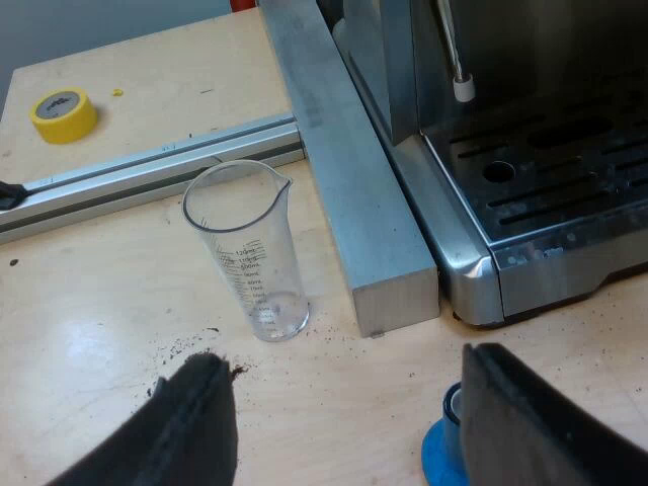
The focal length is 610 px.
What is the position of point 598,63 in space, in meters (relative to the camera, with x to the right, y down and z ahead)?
(0.179, -0.131, 0.415)

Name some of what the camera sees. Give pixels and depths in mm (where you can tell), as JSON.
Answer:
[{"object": "clear measuring glass", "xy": [247, 248]}, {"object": "blue tamper", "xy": [446, 446], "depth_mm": 296}, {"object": "yellow tape roll", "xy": [65, 113], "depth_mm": 573}, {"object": "aluminium rail", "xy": [143, 171], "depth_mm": 489}, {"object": "metal bar", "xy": [349, 171], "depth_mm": 415}]

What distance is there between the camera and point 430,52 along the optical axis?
38.2 centimetres

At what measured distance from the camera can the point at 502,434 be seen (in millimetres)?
95

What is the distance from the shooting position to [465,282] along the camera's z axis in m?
0.346

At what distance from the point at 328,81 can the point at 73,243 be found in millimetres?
239

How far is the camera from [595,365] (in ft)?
1.152

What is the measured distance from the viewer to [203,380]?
0.102 m

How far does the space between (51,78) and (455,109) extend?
47.3 cm

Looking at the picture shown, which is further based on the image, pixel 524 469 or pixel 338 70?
pixel 338 70

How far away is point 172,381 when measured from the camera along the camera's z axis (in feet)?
0.335

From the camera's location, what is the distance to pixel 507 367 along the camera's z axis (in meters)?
0.103

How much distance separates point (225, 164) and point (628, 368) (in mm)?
252

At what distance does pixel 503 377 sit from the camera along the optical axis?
3.90 inches

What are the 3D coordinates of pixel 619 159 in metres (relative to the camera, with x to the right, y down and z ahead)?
(0.173, -0.060, 0.373)

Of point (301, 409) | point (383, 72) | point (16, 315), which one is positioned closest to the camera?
point (301, 409)

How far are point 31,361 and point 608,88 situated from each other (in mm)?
430

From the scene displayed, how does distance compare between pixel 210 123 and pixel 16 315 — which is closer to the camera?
pixel 16 315
